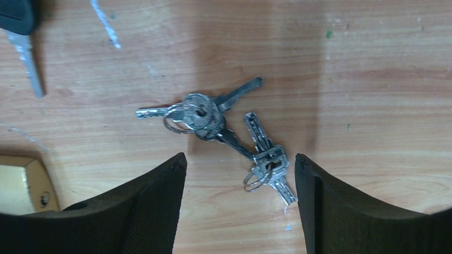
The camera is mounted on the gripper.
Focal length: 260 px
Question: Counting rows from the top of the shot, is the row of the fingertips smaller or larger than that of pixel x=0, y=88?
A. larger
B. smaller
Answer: A

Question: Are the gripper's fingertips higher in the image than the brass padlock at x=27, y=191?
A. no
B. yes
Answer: B

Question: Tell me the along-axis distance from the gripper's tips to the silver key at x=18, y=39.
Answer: 2.9 centimeters

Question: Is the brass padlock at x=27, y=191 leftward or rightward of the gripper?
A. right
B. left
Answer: B

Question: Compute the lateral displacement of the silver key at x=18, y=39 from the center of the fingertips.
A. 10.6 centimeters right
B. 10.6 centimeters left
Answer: B

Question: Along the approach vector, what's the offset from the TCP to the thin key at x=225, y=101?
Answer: 1.9 centimeters

